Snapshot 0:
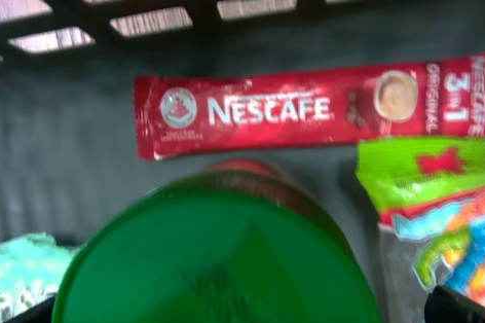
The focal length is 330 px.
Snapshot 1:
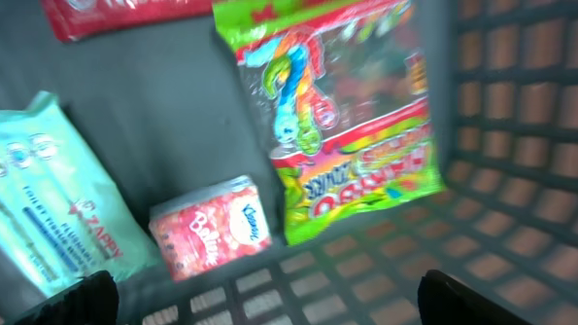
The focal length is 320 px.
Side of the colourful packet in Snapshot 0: right.
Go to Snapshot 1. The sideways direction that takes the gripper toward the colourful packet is left.
